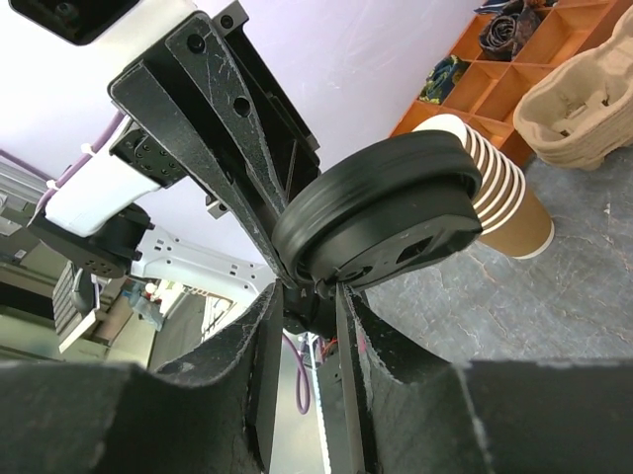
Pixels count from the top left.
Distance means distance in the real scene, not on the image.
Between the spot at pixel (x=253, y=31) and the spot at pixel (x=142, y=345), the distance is four hundred seventy-eight centimetres.
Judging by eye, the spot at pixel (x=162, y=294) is one hundred forty-nine centimetres from the camera.
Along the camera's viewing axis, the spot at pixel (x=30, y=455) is three centimetres out.
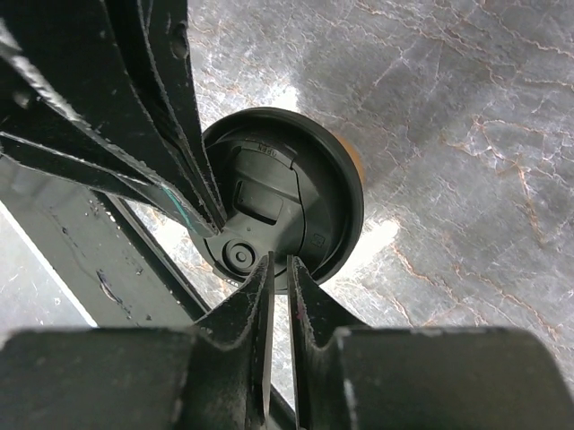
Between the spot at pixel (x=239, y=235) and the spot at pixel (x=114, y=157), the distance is six centimetres.
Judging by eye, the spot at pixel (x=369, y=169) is twenty-three centimetres from the camera.
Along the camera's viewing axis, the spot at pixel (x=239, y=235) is sixteen centimetres out.
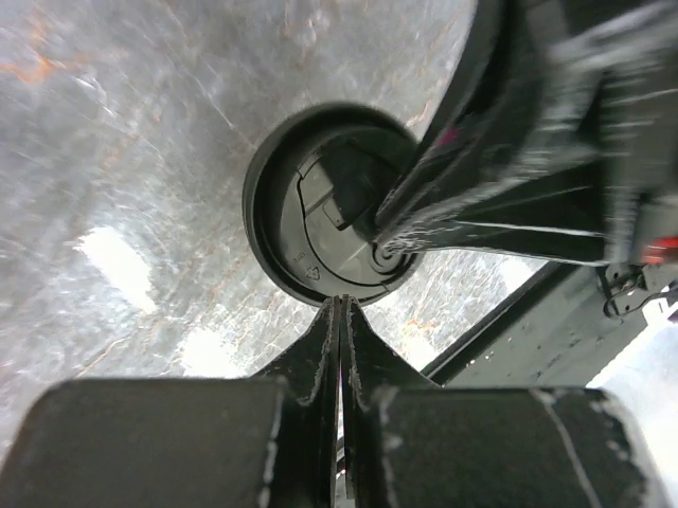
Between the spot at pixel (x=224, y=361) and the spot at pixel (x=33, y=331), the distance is eleven centimetres.
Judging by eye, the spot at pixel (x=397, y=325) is thirty-one centimetres from the camera.
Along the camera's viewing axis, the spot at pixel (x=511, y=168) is nine centimetres out.
